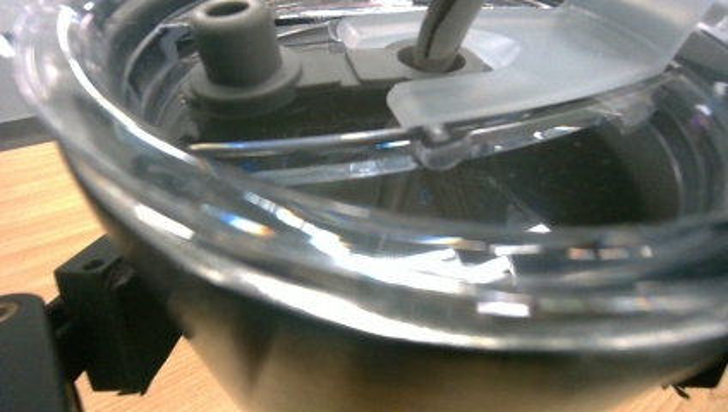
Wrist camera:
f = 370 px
| the spot at [19, 201] distance from lens | 33.3 centimetres |
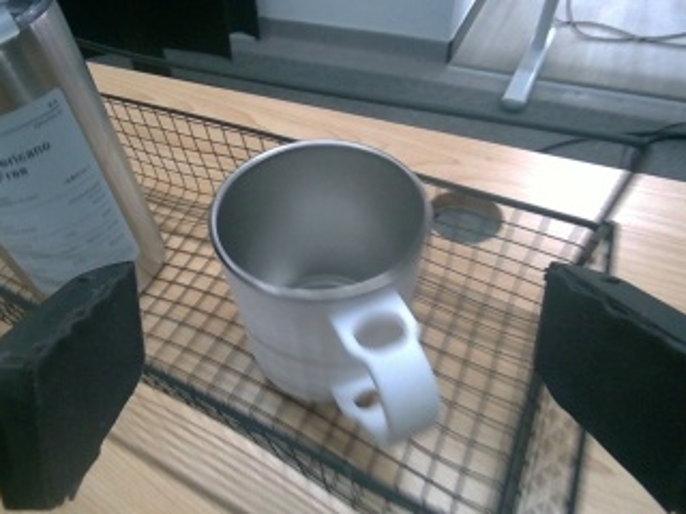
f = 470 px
| the spot at [500, 281] distance from lens | 28.8 centimetres |
